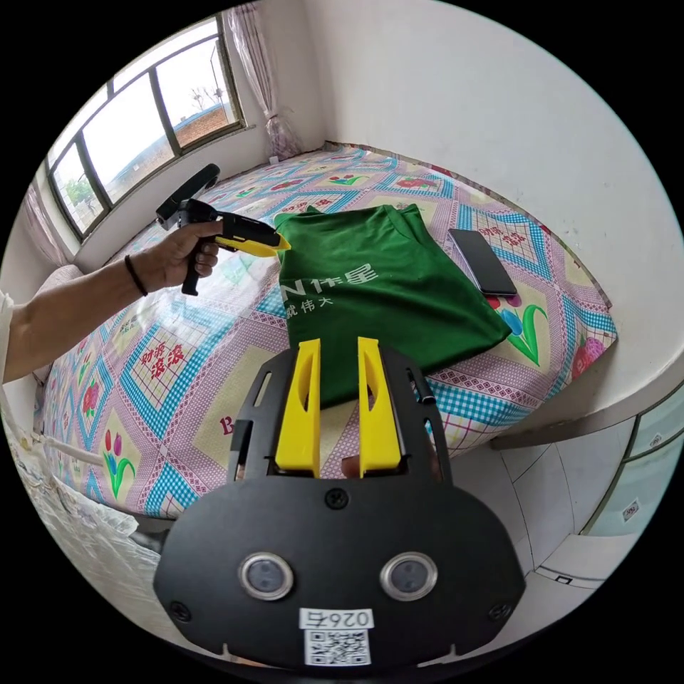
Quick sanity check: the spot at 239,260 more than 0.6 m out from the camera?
no

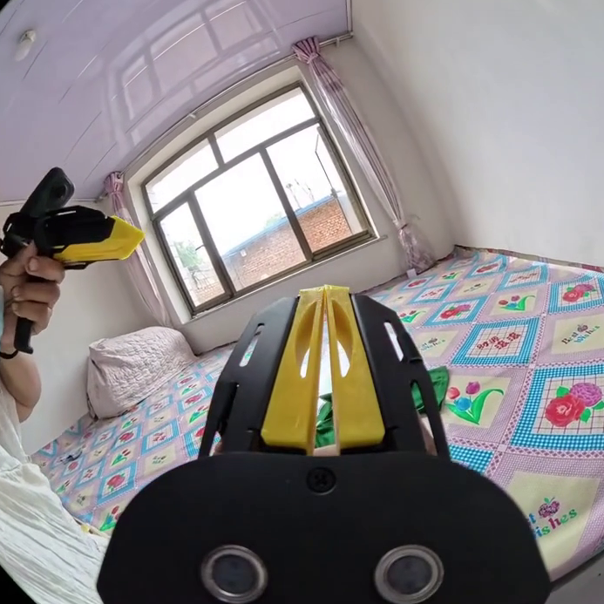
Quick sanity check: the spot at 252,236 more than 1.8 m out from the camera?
yes

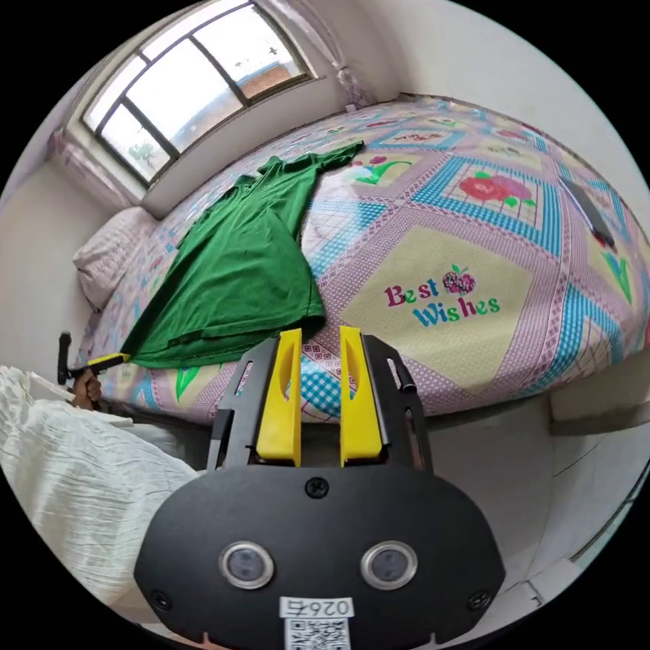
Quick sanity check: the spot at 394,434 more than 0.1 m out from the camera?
no

